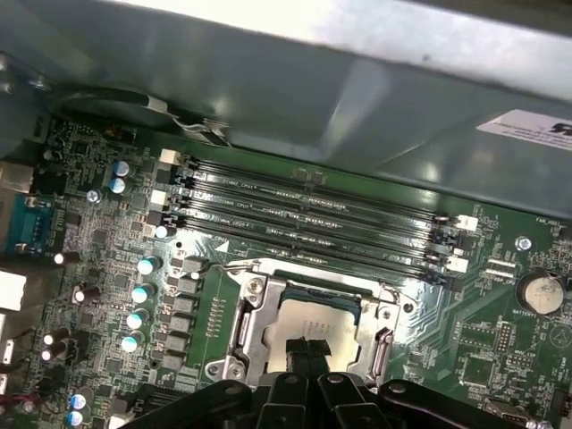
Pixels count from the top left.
the metal-framed socket at pixel (246,324) camera range (mm)	184
more distant of the surface at (458,161) / the surface at (412,174)	surface at (412,174)
the surface at (239,332) distance from viewpoint (mm)	186
lens-to-cpu at pixel (315,318) distance (mm)	182
proximity winner the surface at (125,82) vs the surface at (47,414)	surface at (125,82)
the surface at (517,357) depth from viewpoint (mm)	190
